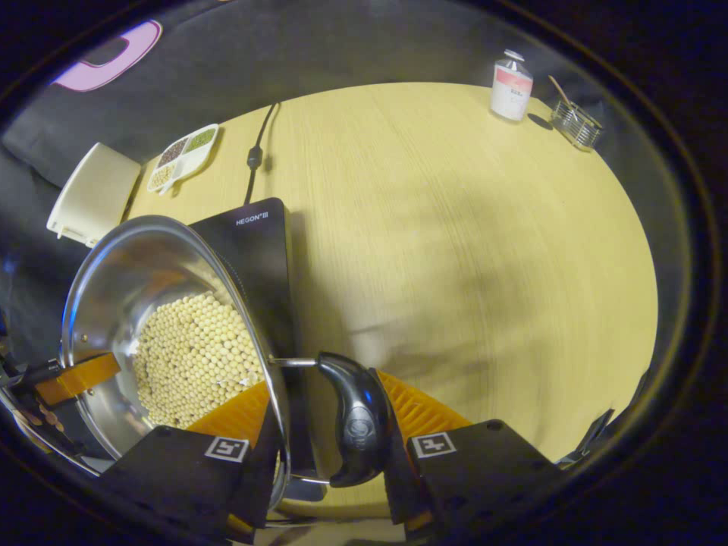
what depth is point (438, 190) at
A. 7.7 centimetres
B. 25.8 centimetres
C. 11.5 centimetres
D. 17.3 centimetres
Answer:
B
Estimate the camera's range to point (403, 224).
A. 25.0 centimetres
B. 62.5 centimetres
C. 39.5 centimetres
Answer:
A
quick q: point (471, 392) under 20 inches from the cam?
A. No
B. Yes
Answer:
B
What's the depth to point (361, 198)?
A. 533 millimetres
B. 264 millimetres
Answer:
B
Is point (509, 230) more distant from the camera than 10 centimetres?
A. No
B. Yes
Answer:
B
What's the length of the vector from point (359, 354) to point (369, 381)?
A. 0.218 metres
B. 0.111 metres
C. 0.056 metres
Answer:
B
